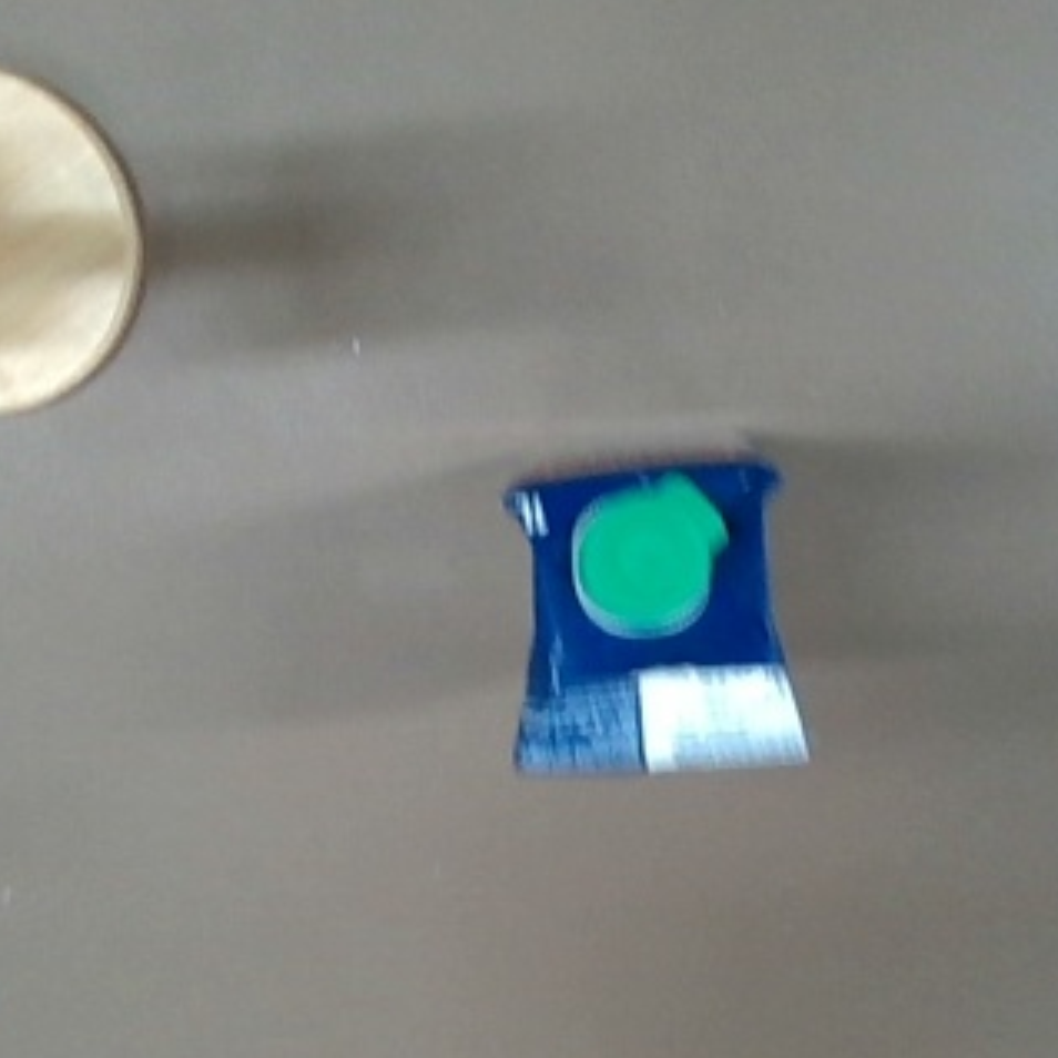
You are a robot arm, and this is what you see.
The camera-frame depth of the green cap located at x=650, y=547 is 30.5 centimetres.
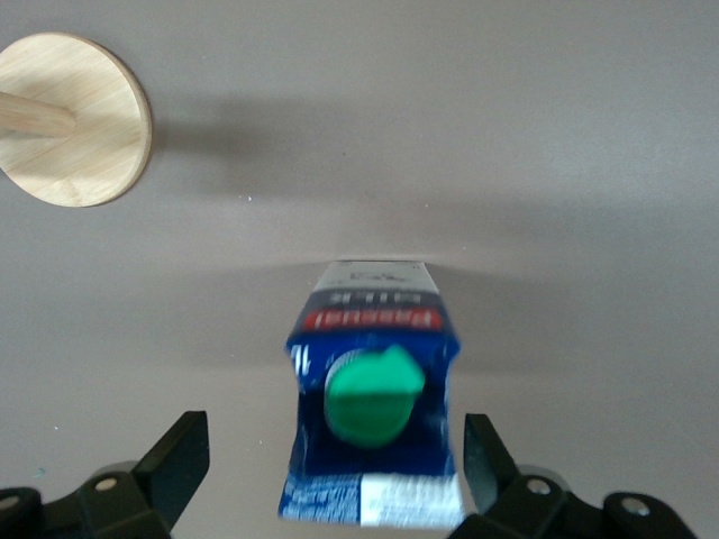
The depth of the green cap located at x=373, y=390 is 15.7 centimetres.
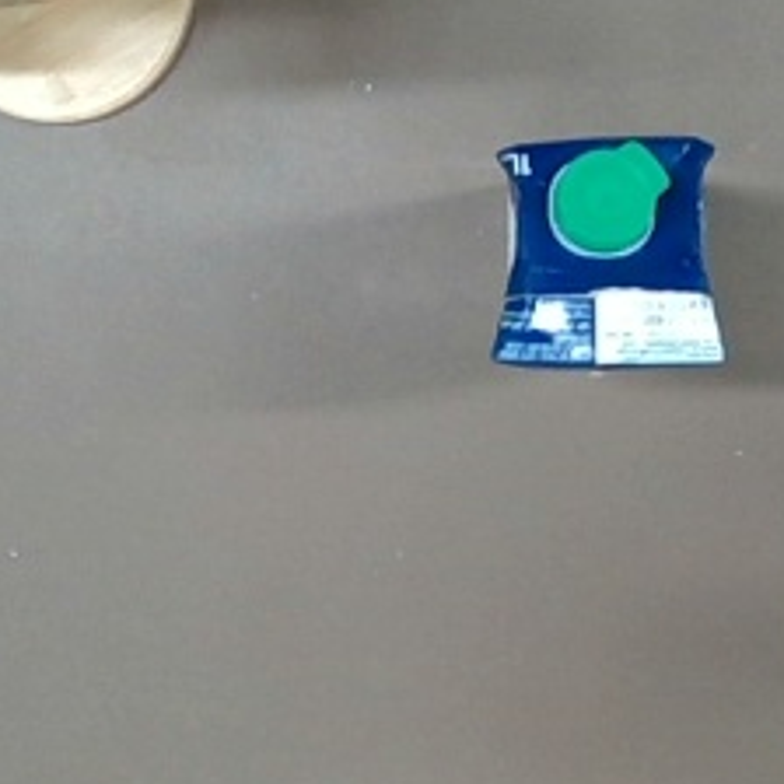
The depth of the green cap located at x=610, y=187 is 41.6 centimetres.
